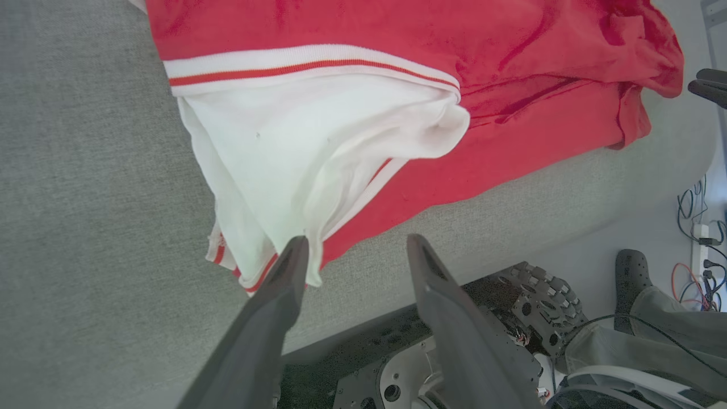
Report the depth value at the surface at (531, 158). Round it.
23 cm.
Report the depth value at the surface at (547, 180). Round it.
27 cm.
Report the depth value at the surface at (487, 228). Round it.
25 cm.
